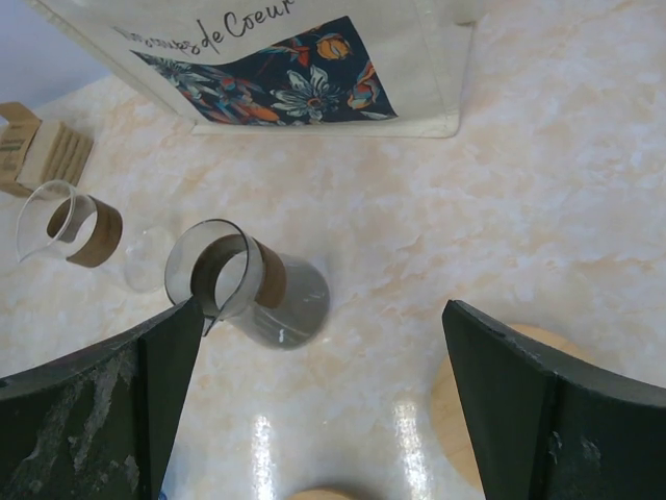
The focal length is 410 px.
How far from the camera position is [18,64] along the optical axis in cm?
63.3

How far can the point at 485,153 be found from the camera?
37.8 cm

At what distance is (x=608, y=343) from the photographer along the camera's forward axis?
296 millimetres

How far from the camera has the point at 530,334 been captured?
0.968 feet

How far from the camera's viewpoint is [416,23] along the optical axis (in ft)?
0.968

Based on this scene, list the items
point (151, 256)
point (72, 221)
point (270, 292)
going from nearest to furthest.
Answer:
point (270, 292) → point (72, 221) → point (151, 256)

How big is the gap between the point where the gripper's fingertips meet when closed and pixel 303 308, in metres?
0.216

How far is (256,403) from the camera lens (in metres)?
0.380

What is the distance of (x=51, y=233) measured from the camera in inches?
15.76

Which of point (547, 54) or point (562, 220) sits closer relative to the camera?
point (562, 220)

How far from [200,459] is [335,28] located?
1.280 ft

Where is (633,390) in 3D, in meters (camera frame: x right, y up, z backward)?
(0.054, -0.025, -0.073)

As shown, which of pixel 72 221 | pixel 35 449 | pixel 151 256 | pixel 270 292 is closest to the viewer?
pixel 35 449

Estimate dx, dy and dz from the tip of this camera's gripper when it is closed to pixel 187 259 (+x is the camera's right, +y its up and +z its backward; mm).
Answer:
(-105, 15, -157)

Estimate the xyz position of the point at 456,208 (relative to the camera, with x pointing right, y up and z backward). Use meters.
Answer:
(0.113, 0.041, -0.371)

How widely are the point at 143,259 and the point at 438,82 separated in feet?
1.255

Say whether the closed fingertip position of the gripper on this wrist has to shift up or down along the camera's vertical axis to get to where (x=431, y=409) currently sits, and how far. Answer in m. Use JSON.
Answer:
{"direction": "down", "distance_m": 0.096}

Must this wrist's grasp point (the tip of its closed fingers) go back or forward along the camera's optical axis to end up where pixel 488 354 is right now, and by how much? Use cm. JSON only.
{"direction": "back", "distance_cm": 4.0}

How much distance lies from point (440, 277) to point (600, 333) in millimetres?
125

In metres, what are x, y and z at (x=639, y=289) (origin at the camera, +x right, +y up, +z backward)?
(0.228, -0.027, -0.300)

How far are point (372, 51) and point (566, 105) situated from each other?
0.188m

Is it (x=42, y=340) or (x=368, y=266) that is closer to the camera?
(x=368, y=266)

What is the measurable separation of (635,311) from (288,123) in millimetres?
352

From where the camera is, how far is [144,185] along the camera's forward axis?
0.532 meters

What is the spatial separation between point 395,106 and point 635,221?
8.63 inches

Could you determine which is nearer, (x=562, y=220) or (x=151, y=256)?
(x=562, y=220)

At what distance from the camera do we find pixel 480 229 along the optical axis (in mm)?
357
